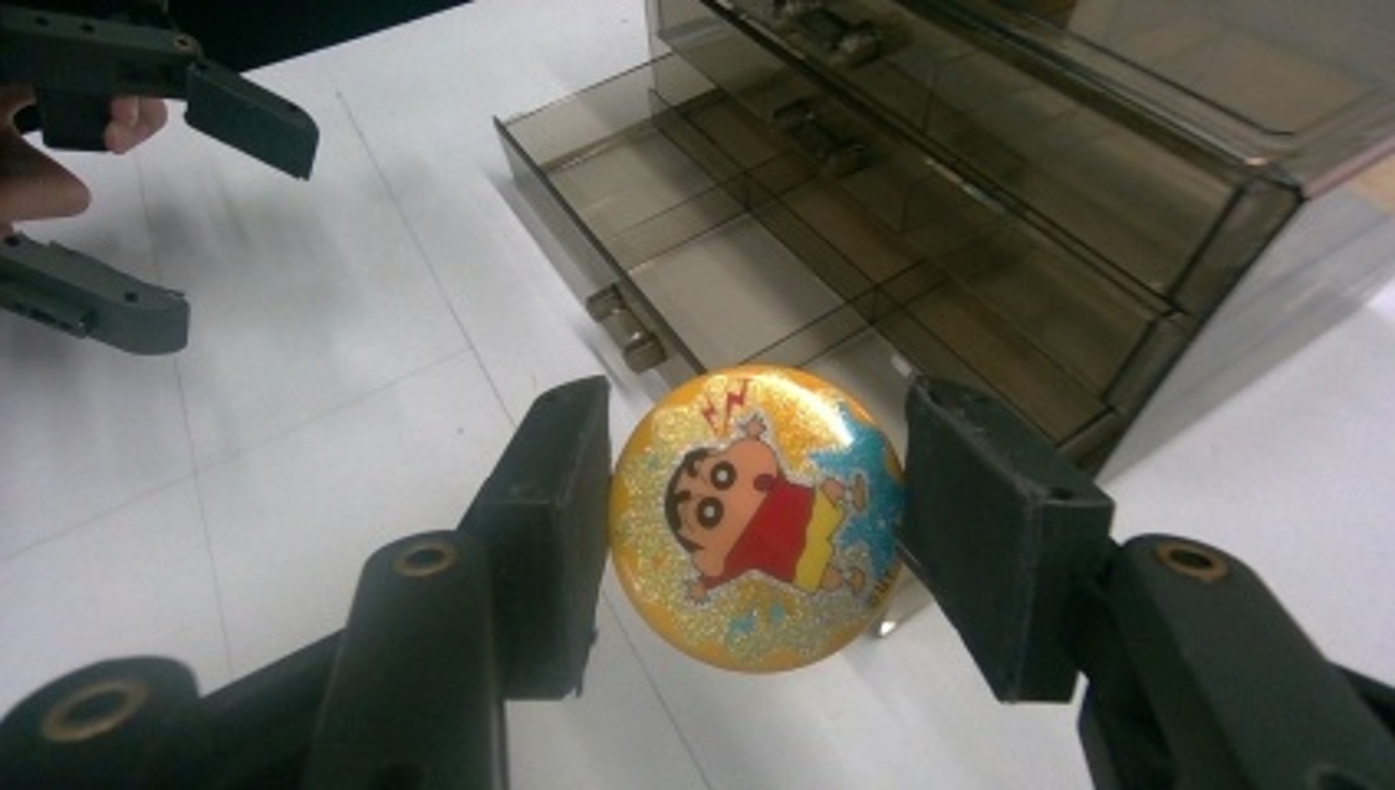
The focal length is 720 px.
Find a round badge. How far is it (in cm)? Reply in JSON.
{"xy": [758, 498], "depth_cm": 8.5}
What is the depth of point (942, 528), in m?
0.084
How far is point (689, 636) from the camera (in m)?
0.087
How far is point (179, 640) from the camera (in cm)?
18.9
